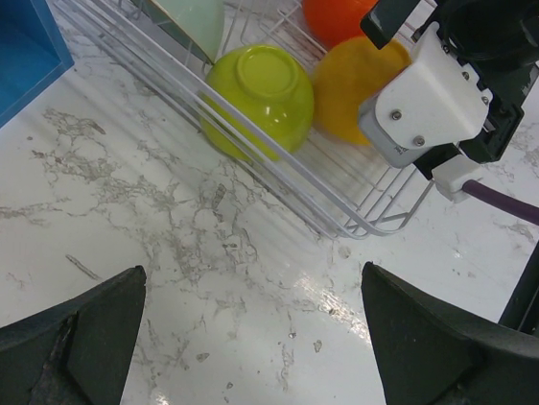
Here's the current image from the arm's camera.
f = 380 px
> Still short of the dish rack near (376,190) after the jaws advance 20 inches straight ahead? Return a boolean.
false
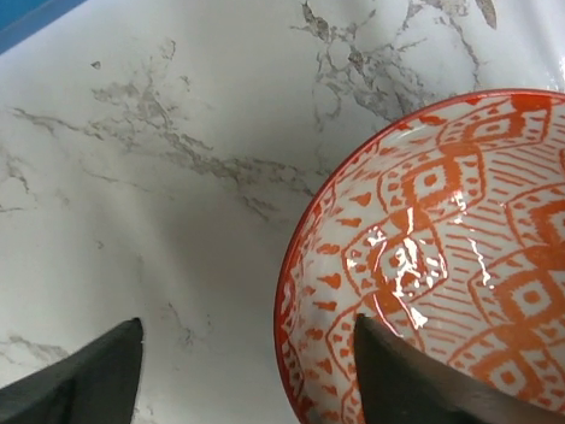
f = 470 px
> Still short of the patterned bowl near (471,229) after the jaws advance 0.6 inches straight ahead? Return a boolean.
true
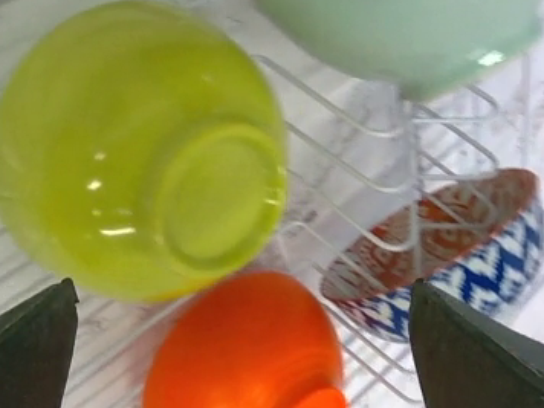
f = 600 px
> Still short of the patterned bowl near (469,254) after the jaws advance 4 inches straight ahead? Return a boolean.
false
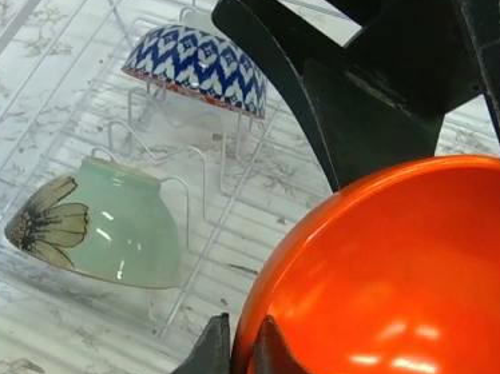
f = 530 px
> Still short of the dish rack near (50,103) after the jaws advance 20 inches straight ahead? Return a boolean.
false
